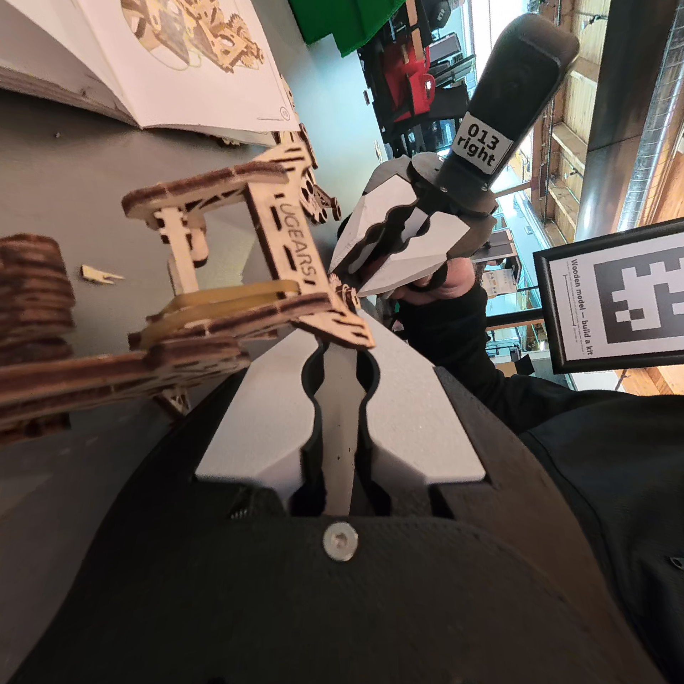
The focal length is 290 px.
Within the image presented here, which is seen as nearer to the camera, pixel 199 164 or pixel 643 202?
pixel 199 164

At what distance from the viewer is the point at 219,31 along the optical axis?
0.126 meters

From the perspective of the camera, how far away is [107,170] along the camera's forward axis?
0.089 m

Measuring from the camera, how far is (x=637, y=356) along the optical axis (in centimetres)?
51.7

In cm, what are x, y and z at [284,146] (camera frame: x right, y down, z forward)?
(-1.3, -4.6, 6.8)

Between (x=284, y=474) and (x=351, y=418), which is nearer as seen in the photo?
(x=284, y=474)

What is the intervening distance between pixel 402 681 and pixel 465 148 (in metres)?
0.277

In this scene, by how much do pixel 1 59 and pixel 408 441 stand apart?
12.2 centimetres

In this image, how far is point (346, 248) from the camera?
0.162 m

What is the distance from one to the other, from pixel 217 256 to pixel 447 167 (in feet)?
0.645

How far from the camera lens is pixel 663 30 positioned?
2633mm

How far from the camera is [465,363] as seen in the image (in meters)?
0.369

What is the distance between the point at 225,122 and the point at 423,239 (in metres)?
0.118

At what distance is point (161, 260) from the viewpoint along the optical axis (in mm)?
100

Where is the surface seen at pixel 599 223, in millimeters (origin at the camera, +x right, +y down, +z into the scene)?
(3507, -1619, 3910)

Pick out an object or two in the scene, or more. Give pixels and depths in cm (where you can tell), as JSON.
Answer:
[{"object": "gear", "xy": [346, 293]}, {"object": "framed sign", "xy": [621, 296], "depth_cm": 52.4}]

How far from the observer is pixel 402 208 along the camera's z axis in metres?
0.194

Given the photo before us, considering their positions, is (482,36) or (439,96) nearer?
(439,96)
